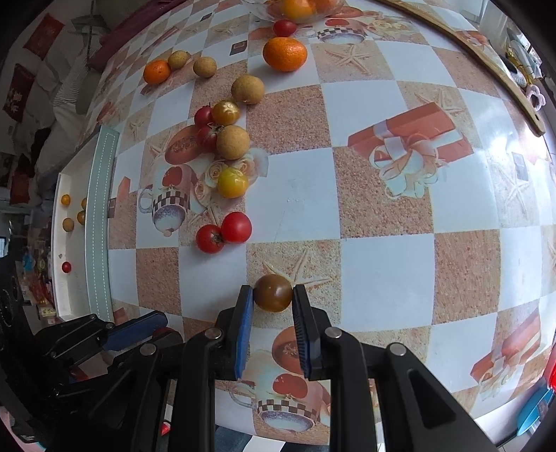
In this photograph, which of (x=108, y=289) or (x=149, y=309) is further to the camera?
(x=108, y=289)

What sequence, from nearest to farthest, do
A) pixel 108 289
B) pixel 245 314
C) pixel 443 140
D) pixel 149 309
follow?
1. pixel 245 314
2. pixel 443 140
3. pixel 149 309
4. pixel 108 289

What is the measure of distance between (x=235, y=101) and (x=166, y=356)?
19.6 cm

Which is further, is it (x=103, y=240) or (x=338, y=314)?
(x=103, y=240)

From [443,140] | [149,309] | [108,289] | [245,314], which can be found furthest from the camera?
[108,289]

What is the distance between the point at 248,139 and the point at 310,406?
8.09 inches

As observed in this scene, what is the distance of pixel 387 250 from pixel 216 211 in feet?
0.418

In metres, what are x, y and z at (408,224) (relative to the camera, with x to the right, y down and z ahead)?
(0.085, -0.002, 0.123)

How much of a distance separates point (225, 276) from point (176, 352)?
0.294ft

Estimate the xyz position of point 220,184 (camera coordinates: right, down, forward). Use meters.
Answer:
(-0.040, -0.030, 0.147)

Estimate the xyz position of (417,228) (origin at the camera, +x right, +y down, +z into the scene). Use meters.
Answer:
(0.091, 0.000, 0.120)

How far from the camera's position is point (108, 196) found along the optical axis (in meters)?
0.217

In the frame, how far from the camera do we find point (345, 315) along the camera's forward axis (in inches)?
5.05

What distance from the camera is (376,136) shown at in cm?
13.4

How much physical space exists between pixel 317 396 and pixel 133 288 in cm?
20.6

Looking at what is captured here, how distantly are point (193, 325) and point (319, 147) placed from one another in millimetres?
173

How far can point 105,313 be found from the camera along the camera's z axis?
183 millimetres

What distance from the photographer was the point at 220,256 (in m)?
0.159

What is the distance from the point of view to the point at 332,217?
0.454 ft

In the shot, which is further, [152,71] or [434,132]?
[152,71]

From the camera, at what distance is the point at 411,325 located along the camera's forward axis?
0.372 feet

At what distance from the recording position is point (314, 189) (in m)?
0.144

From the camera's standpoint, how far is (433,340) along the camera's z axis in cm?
10.5
